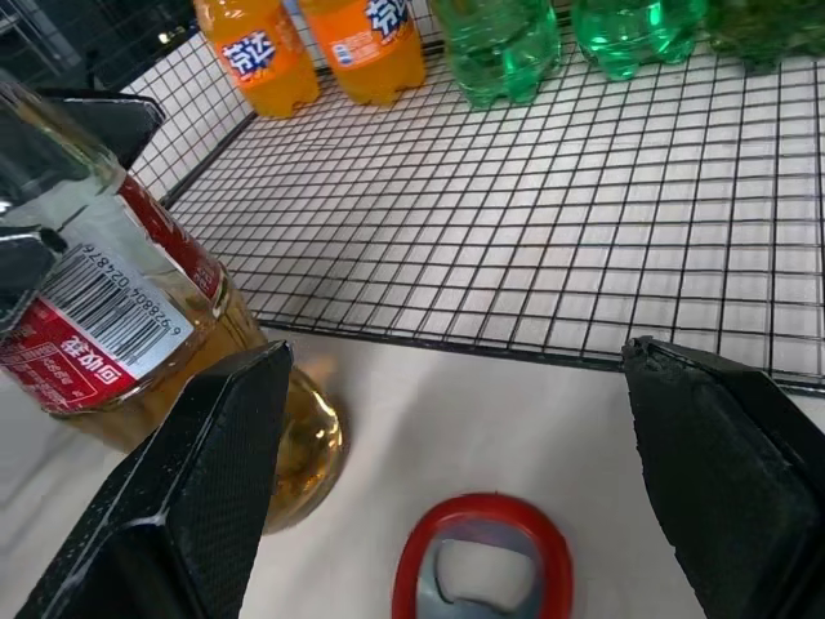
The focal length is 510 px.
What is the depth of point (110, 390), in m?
0.112
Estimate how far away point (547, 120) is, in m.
0.269
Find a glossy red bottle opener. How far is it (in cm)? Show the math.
Location: (499, 521)
Edges: (401, 556), (569, 556)
Apparent size = 569 - 401 = 168 px
Actual size ≈ 4.5 cm
Depth = focal length * actual size / apparent size = 510 * 4.5 / 168 = 13.7 cm
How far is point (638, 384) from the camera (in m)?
0.094
